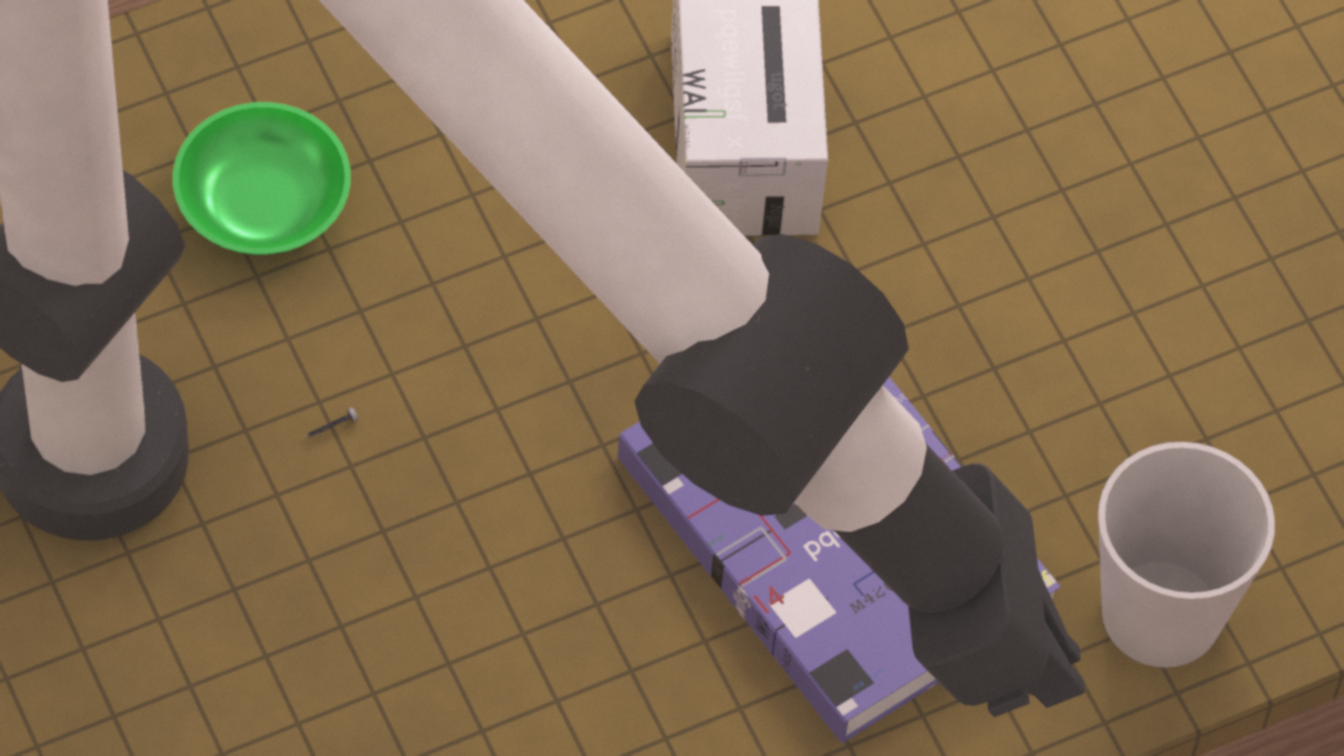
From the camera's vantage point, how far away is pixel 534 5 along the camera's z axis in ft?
9.163

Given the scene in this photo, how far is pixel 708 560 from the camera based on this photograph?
2.627m

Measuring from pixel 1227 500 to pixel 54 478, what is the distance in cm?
56.3

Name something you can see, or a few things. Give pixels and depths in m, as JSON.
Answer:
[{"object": "bowl", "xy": [261, 177], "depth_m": 2.731}, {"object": "cup", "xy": [1179, 549], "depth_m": 2.634}]

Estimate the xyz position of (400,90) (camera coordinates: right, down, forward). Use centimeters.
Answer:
(-13.8, -14.7, 276.4)

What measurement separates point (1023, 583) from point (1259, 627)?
513 mm

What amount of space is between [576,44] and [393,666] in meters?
0.367

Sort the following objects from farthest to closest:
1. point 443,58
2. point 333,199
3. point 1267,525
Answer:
point 333,199 > point 1267,525 > point 443,58

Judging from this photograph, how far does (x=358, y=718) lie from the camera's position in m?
2.591

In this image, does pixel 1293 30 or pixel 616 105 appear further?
pixel 1293 30

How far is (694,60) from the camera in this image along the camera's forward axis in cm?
269.4

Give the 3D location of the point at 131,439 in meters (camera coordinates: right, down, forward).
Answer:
(-0.260, 0.030, 2.603)

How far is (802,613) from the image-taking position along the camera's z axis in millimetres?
2601

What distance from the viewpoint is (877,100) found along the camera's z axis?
2.773 metres

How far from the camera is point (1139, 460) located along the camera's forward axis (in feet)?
8.418

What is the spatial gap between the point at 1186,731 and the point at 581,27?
492 mm

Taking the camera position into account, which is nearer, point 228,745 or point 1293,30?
point 228,745

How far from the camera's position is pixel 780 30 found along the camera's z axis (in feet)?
8.873
